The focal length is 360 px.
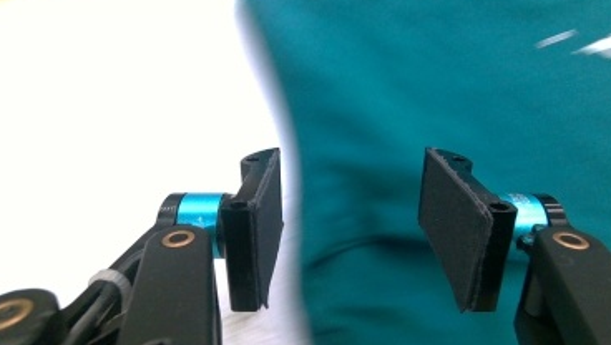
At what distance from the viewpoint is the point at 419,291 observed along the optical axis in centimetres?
13.0

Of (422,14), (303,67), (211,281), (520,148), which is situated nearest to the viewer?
(211,281)

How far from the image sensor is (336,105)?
170mm

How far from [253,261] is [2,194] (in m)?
0.151

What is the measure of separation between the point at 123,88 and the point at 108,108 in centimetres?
1.4

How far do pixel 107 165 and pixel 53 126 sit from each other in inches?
1.61

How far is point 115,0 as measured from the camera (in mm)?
236

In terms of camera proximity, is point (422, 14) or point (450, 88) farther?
point (422, 14)

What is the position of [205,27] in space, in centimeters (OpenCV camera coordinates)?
(-6.0, -8.7, 21.8)

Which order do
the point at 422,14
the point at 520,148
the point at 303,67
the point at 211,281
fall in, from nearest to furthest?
the point at 211,281
the point at 520,148
the point at 303,67
the point at 422,14

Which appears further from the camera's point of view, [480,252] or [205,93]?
[205,93]

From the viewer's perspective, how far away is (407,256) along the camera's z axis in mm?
136

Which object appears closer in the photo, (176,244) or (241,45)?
(176,244)

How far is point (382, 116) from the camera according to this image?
0.550 feet

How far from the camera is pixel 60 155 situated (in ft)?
0.576

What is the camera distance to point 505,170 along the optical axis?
0.152 m

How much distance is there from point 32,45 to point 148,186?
132 mm

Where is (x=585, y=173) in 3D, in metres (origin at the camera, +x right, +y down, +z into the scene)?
(0.121, 0.000, 0.150)

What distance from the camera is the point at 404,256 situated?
136 mm

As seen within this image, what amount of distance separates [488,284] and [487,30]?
0.172 metres

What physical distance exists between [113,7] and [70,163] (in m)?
0.117

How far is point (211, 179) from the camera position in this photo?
0.164 metres

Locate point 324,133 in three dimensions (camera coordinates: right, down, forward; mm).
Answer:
(9, -18, 166)
